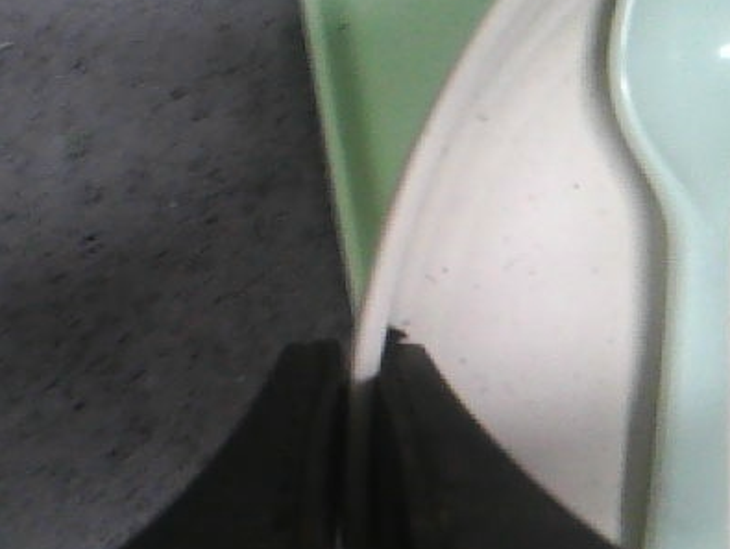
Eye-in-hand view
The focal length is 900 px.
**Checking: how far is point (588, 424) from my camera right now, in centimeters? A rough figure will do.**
approximately 16 centimeters

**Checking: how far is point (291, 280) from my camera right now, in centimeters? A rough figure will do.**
approximately 27 centimeters

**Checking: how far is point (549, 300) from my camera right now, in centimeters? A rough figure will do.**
approximately 16 centimeters

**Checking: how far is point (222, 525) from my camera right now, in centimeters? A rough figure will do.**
approximately 8 centimeters

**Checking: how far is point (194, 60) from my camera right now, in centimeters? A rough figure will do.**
approximately 26 centimeters

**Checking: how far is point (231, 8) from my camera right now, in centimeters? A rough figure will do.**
approximately 27 centimeters

